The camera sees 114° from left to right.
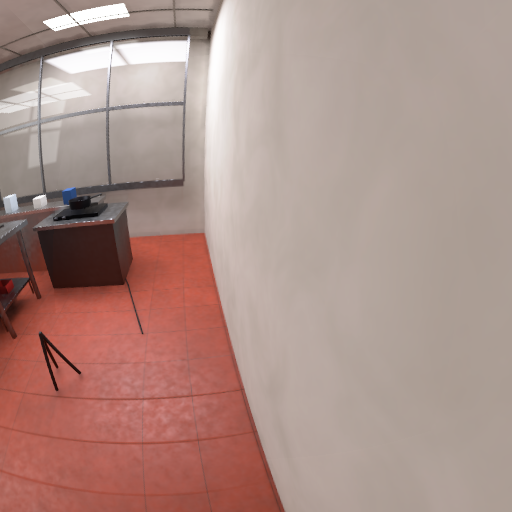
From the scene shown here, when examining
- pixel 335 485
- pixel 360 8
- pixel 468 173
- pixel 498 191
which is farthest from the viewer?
pixel 335 485

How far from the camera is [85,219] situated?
2137 mm

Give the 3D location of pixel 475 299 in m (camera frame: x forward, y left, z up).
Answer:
(0.192, -0.221, -0.044)

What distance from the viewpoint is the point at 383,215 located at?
12.93 inches

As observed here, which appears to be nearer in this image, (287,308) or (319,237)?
(319,237)

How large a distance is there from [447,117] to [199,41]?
12.683 feet

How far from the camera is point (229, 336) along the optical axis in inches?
77.51

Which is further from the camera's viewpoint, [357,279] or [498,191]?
[357,279]

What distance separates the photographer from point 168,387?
1.468 m

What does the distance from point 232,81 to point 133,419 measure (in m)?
2.098

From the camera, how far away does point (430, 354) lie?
24.7cm

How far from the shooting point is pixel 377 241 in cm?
34.6

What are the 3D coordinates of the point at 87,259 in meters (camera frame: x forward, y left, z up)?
(2.260, 1.725, -0.036)

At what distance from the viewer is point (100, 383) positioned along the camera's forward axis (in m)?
1.386

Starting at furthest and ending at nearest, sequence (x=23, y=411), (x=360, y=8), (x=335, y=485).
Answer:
(x=23, y=411) > (x=335, y=485) > (x=360, y=8)

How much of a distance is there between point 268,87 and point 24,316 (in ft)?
9.219

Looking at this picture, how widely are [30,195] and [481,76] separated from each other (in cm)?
443.7

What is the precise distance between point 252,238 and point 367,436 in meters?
0.836

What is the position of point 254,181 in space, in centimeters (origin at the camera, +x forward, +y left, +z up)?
(97.0, 0.6, 28.8)

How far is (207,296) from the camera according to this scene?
2443 mm

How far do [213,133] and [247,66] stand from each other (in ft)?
4.664

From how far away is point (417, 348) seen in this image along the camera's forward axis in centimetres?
27.0
